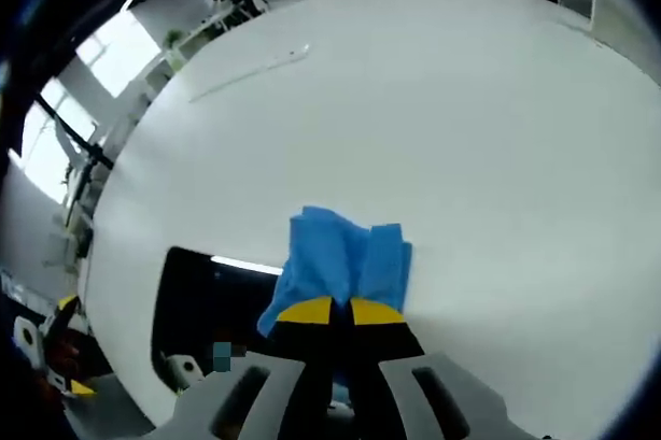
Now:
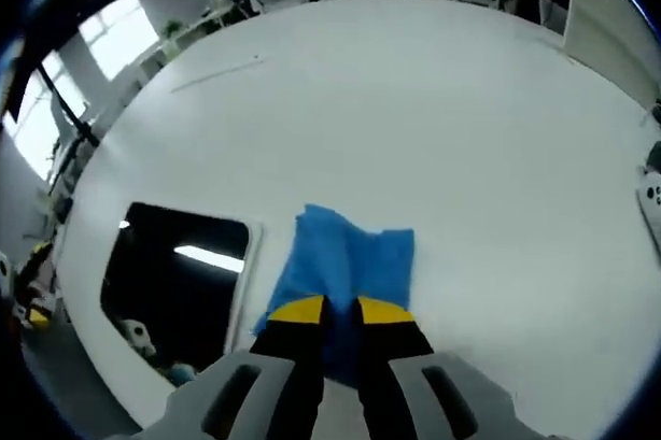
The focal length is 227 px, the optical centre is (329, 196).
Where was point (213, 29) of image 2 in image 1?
[217, 34]
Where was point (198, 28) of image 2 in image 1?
[201, 34]
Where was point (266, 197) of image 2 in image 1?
hidden
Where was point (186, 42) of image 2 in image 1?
[191, 50]
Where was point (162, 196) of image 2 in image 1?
[213, 240]
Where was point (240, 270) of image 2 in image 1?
hidden
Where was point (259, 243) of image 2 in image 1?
hidden
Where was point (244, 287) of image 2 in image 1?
hidden
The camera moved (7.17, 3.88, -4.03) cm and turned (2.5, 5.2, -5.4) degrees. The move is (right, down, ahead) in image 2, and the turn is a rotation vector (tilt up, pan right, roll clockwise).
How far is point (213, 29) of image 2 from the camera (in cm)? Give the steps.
Match in image 1: (217, 34)
Lens distortion: too large to triangulate
Depth by eye ≈ 293.8 cm
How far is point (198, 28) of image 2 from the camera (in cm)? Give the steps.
Match in image 1: (201, 34)
Lens distortion: too large to triangulate
Depth by eye ≈ 261.8 cm
